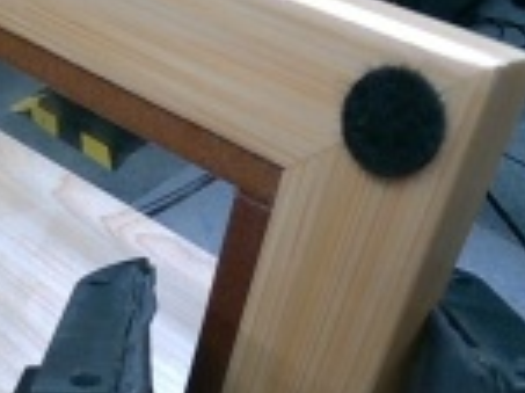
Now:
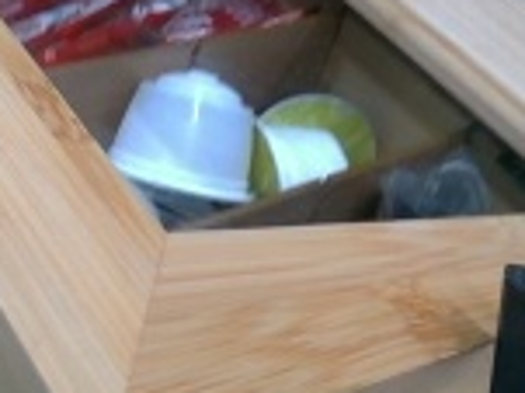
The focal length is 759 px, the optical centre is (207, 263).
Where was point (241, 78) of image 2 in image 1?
out of view
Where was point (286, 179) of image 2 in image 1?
out of view
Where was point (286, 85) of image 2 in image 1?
out of view
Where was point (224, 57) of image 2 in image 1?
out of view
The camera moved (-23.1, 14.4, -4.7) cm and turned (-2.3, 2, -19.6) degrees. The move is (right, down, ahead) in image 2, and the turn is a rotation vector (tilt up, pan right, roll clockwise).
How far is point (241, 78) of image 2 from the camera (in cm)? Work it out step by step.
Same point in image 1: out of view, so can't triangulate
Depth by eye ≈ 27.2 cm
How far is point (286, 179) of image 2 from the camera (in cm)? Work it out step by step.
Same point in image 1: out of view, so can't triangulate
Depth by eye ≈ 23.3 cm
